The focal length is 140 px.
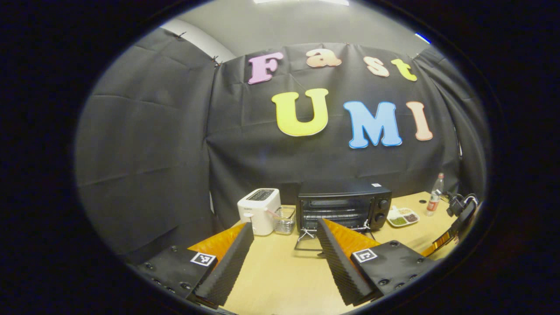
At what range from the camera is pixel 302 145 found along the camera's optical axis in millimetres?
818

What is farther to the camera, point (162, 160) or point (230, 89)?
point (230, 89)

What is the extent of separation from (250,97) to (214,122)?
1.097 feet

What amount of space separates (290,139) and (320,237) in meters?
0.75

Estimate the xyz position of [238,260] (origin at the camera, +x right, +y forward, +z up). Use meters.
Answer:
(-0.034, 0.081, -0.091)

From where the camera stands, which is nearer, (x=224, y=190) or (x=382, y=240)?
(x=382, y=240)

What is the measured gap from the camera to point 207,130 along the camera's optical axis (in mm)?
923

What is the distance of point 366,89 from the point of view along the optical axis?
69.2 cm

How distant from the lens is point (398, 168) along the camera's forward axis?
2.145 feet

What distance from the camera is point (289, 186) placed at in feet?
2.80

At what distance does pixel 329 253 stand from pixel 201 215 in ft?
2.95

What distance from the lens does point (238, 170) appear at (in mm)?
922

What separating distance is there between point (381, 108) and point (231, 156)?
3.520 feet

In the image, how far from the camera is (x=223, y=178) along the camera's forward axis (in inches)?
36.17

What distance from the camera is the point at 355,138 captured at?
29.05 inches

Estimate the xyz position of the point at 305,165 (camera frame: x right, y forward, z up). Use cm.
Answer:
(14.9, 82.2, -3.5)

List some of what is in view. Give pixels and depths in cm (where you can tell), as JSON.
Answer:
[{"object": "white toaster", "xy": [259, 210], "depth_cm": 50.3}, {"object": "small clear container", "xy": [285, 218]}, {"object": "black electric oven", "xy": [343, 205], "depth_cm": 60.8}]
